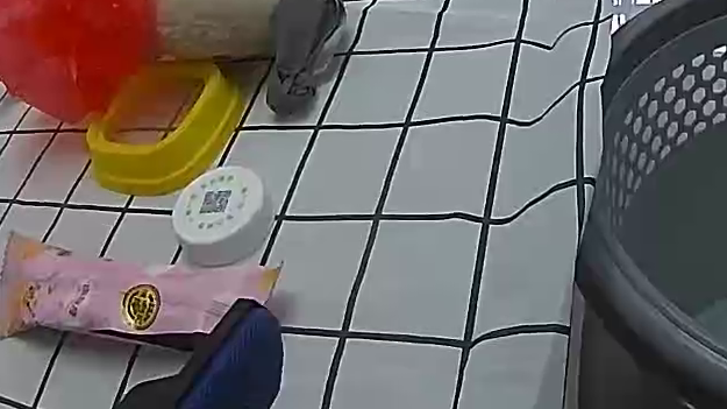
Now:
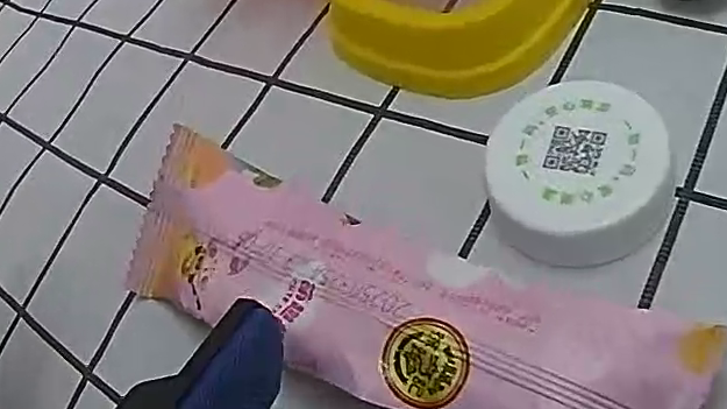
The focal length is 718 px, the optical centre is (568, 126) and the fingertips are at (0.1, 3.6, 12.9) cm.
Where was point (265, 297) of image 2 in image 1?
[67, 299]
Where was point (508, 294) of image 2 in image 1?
[181, 273]
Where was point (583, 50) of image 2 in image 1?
[231, 154]
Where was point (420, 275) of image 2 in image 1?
[140, 273]
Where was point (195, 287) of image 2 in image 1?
[31, 307]
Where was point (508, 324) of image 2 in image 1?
[176, 281]
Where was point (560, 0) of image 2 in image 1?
[215, 128]
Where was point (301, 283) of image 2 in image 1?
[83, 286]
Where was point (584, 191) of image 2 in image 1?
[218, 220]
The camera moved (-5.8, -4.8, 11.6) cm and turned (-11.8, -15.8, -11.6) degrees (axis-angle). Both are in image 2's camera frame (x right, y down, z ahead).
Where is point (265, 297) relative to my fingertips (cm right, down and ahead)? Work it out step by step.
In image 1: (67, 299)
Lens distortion: large, but it has little effect on this depth
Corrected for the turn = (67, 299) rotated by (11.8, 15.8, 11.6) degrees = (317, 65)
Shift in y = 65 − 297 = -232 px
Pixels from centre = 65 − 126 = -61 px
Depth = (focal length × move down − pixels from centre × move ahead) ÷ shift = (718 × (-4.8) − (-61) × 11.6) ÷ (-232) = (-3446.4 − (-707.6)) ÷ (-232) = -2738.8 ÷ (-232) = 11.8 cm
Right of the camera ≈ -5.4 cm
Down from the camera ≈ 3.1 cm
From the fingertips = (right, down, depth) − fingertips = (-5.4, 3.1, 11.8) − (0.1, 3.6, 12.9) = (-5.5, -0.5, -1.1) cm
Between the fingers? no
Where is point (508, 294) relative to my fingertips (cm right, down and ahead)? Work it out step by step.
In image 1: (181, 273)
Lens distortion: large, but it has little effect on this depth
Corrected for the turn = (181, 273) rotated by (11.8, 15.8, 11.6) degrees = (406, 63)
Shift in y = 63 − 294 = -231 px
Pixels from centre = 63 − 126 = -63 px
Depth = (focal length × move down − pixels from centre × move ahead) ÷ shift = (718 × (-4.8) − (-63) × 11.6) ÷ (-231) = (-3446.4 − (-730.8)) ÷ (-231) = -2715.6 ÷ (-231) = 11.8 cm
Right of the camera = (x − centre x) × depth ÷ focal length = (508 − 568) × 11.8 ÷ 718 = -1.0 cm
Down from the camera = (y − centre y) × depth ÷ focal length = (294 − 126) × 11.8 ÷ 718 = 2.8 cm
From the fingertips = (right, down, depth) − fingertips = (-1.0, 2.8, 11.8) − (0.1, 3.6, 12.9) = (-1.1, -0.8, -1.1) cm
Between the fingers? maybe
